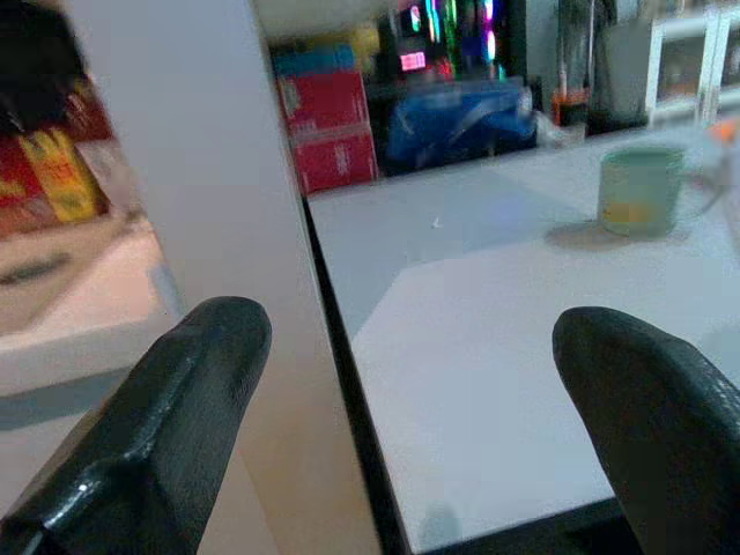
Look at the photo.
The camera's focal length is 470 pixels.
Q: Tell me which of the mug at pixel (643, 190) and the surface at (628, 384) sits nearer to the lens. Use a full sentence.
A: The mug at pixel (643, 190) and the surface at (628, 384) differ in depth, and the closer of them is the surface at (628, 384).
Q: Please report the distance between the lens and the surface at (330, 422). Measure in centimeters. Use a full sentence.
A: The camera sees the surface at (330, 422) at a depth of 40.5cm.
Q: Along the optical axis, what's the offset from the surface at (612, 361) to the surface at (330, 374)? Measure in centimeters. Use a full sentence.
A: Measured from the camera, the surface at (330, 374) sits behind the surface at (612, 361) by 30.3cm.
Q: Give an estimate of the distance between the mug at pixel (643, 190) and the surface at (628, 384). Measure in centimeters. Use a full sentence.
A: distance from the mug at pixel (643, 190) to the surface at (628, 384) is roughly 46.8cm
